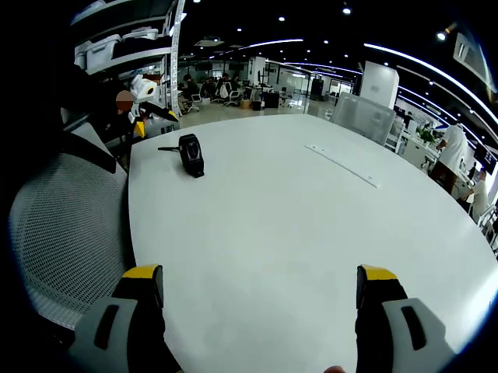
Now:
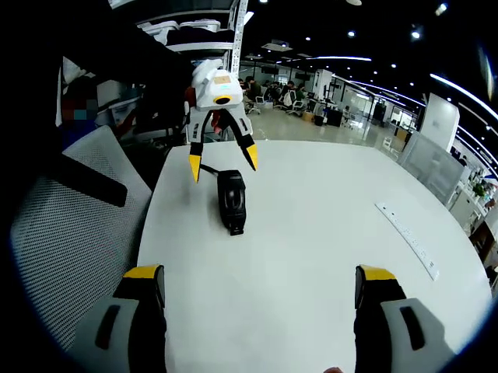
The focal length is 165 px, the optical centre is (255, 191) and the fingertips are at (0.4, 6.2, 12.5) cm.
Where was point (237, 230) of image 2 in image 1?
[199, 173]
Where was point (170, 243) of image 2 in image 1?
[150, 206]
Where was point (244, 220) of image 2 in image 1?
[203, 164]
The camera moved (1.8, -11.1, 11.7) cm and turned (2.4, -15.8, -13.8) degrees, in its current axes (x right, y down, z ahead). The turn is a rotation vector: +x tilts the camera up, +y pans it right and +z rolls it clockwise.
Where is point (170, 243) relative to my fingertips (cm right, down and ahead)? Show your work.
Same point in image 1: (150, 206)
Lens distortion: too large to triangulate
Depth ~ 25.0 cm
Right of the camera ~ -14.8 cm
Down from the camera ~ 9.1 cm
From the fingertips = (right, down, depth) - fingertips = (-14.8, 9.1, 25.0) - (0.4, 6.2, 12.5) = (-15.2, 2.9, 12.5) cm
Between the fingers? no
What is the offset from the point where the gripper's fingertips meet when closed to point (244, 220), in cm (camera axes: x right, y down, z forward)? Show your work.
Same point in image 1: (203, 164)
Lens distortion: small
Corrected for the turn = (203, 164) rotated by (-2.4, 15.8, 13.8) degrees = (257, 166)
Parallax in y = 166 - 220 = -54 px
Pixels from centre = 166 - 191 = -25 px
Depth = (focal length * move down - pixels from centre * move ahead) / parallax = (165 * (-11.1) - (-25) * 11.7) / (-54) = (-1831.5 - (-292.5)) / (-54) = -1539 / (-54) = 28.5 cm
Right of the camera = (x - centre x) * depth / focal length = (244 - 255) * 28.5 / 165 = -1.9 cm
Down from the camera = (y - centre y) * depth / focal length = (220 - 191) * 28.5 / 165 = 5.0 cm
From the fingertips = (right, down, depth) - fingertips = (-1.9, 5.0, 28.5) - (0.4, 6.2, 12.5) = (-2.3, -1.2, 16.0) cm
Between the fingers? no
